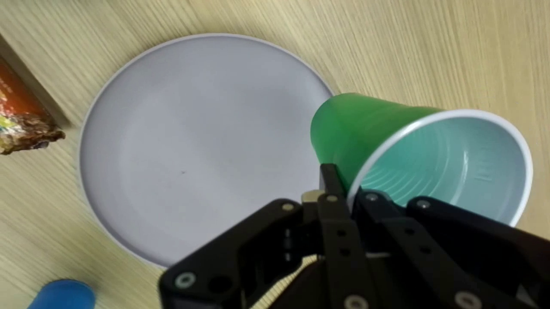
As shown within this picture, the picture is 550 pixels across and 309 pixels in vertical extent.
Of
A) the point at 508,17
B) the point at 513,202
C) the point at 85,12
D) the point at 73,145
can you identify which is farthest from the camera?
the point at 508,17

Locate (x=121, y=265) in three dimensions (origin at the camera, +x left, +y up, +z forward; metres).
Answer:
(0.173, -0.123, 0.351)

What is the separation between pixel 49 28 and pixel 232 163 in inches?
7.42

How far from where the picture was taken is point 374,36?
0.308 meters

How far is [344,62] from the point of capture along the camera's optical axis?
0.312 meters

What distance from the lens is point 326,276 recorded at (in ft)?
0.263

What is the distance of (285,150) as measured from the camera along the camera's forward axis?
338mm

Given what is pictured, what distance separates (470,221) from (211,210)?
27.5cm

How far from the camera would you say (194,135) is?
30.6 cm

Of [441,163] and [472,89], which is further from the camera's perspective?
[472,89]

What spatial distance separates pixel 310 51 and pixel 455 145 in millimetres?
167

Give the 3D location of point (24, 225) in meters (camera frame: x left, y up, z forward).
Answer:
(0.246, -0.069, 0.307)

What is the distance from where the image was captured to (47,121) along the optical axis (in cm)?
26.1

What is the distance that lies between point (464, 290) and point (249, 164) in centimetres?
27.2

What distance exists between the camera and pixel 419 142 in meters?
0.200

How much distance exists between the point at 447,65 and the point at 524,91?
122 millimetres

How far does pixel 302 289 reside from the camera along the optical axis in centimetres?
8.5

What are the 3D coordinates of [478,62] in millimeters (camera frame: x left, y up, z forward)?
(-223, 102, 349)

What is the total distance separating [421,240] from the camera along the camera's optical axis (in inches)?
3.67

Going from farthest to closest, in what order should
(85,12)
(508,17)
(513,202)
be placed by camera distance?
(508,17)
(85,12)
(513,202)

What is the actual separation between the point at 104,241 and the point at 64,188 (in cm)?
7.1

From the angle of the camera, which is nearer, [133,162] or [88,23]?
[88,23]
